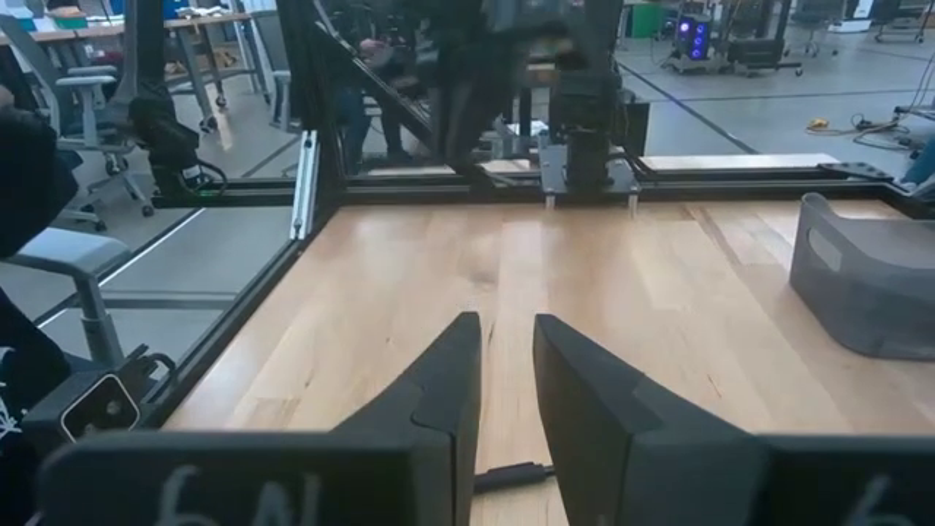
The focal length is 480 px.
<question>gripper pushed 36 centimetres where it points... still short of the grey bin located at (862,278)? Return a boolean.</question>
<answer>False</answer>
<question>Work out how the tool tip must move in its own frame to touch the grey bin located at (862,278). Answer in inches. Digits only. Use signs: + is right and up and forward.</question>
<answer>[10.8, -3.0, 8.6]</answer>
